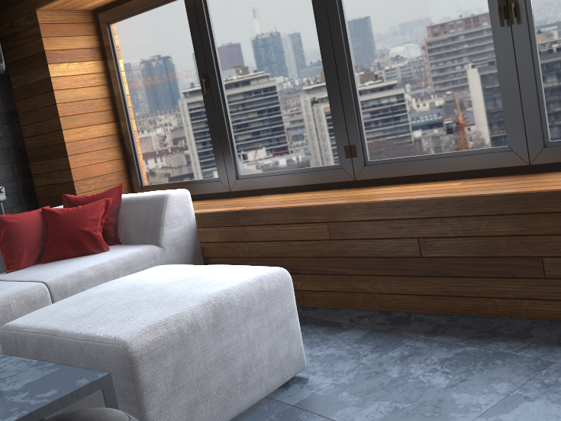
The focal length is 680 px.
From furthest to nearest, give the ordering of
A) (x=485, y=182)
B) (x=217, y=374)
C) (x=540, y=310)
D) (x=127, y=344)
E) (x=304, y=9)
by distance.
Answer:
1. (x=304, y=9)
2. (x=485, y=182)
3. (x=540, y=310)
4. (x=217, y=374)
5. (x=127, y=344)

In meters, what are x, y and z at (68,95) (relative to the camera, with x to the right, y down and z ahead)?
(-1.44, -0.78, 4.59)

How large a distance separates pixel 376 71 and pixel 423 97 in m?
0.30

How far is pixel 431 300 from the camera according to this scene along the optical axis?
3051mm

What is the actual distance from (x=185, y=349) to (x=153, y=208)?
1.72m

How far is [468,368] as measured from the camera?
2423 millimetres

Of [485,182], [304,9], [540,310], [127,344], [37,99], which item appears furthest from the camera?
[37,99]

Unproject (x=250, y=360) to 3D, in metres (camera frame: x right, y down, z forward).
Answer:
(-0.10, 0.52, 2.37)

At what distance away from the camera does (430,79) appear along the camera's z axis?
3319 mm

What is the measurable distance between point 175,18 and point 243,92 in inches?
28.4

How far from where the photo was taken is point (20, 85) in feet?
15.6

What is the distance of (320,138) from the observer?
12.5 feet

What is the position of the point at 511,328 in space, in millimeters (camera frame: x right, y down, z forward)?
(925, 473, 2716)

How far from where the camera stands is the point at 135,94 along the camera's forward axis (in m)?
4.72

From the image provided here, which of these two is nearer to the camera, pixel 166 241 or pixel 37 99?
pixel 166 241

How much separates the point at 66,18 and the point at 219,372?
3.25 m

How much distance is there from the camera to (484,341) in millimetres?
2644

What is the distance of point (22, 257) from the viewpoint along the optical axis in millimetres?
3632

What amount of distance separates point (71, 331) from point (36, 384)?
0.43m

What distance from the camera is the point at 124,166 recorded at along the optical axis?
16.1ft

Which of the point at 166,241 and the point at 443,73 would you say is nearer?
the point at 443,73

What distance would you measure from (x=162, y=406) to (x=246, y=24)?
8.33 feet

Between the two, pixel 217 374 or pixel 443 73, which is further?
pixel 443 73
